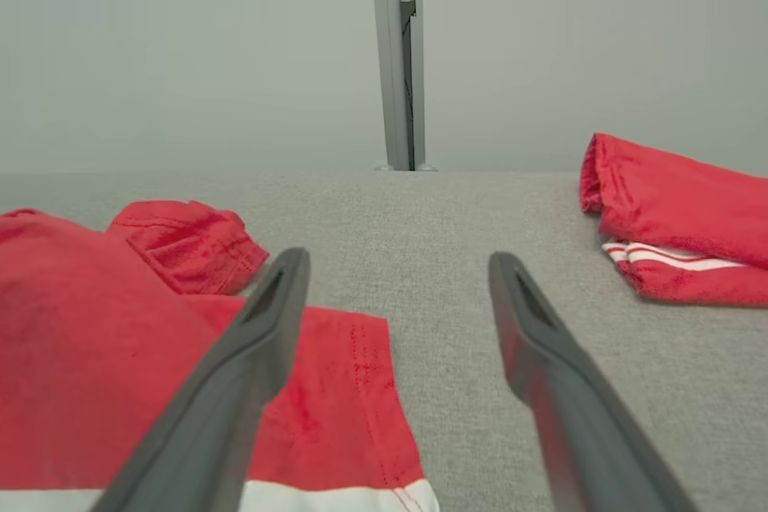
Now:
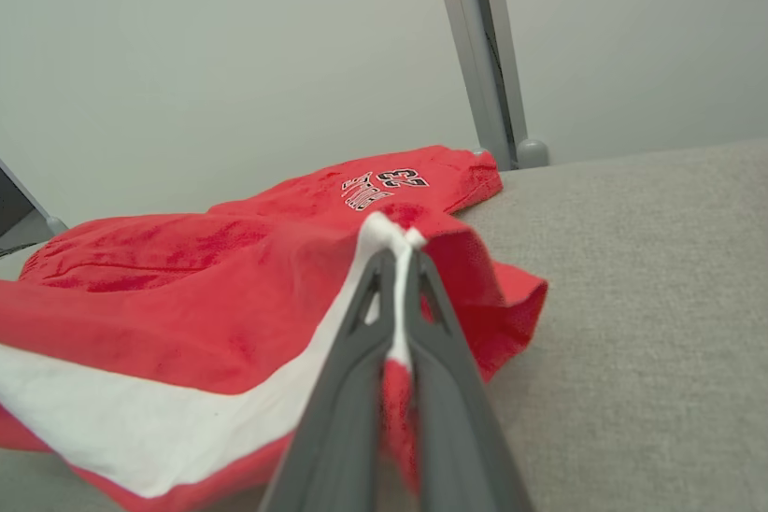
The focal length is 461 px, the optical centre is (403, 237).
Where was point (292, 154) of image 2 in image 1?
[220, 144]
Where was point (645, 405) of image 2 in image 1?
[478, 273]
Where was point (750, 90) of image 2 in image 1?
[583, 155]
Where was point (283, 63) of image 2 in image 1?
[230, 63]
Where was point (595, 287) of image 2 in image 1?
[460, 226]
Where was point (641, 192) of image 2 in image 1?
[495, 186]
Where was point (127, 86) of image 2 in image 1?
[65, 51]
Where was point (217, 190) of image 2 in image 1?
[133, 166]
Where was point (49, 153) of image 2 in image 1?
out of view
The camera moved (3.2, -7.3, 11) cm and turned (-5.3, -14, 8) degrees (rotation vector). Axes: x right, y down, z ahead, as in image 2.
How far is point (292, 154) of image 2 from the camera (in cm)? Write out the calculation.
Same point in image 1: (220, 144)
Lens distortion: small
With the camera's turn undone = (220, 144) rotated by (5.3, 14, -8) degrees = (325, 124)
Disparity in x = 325 - 292 = 33 px
Pixels from centre = 325 - 403 = -78 px
Depth = (focal length × move right - pixels from centre × move ahead) / disparity = (461 × 3.2 - (-78) × 11) / 33 = (1475.2 - (-858)) / 33 = 2333.2 / 33 = 70.7 cm
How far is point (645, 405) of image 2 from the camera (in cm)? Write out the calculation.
Same point in image 1: (478, 273)
Lens distortion: small
With the camera's turn undone = (478, 273) rotated by (5.3, 14, -8) degrees = (602, 211)
Disparity in y = 211 - 405 = -194 px
Pixels from centre = 211 - 237 = -26 px
Depth = (focal length × move down - pixels from centre × move ahead) / disparity = (461 × (-7.3) - (-26) × 11) / (-194) = (-3365.3 - (-286)) / (-194) = -3079.3 / (-194) = 15.9 cm
